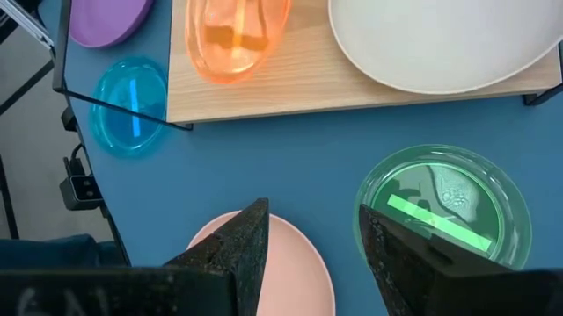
Q1. How far back from the lens is the spot at x=249, y=282? (in cm)
A1. 7.5 centimetres

Q2. Quick check: how far is the spot at x=253, y=113 from the spot at x=539, y=170? (in cm)
A2. 29.0 centimetres

Q3. When you look at this picture and think about how far things are from the camera, which would you say is nearer, the spot at x=187, y=123 or the spot at x=539, y=170?
A3. the spot at x=539, y=170

Q4. I want to know how far the spot at x=187, y=123 is from the spot at x=249, y=282. (in cm)
A4. 32.2 centimetres

Q5. Check whether the distance from the camera to the spot at x=8, y=134 exceeds 90 centimetres.
A5. yep

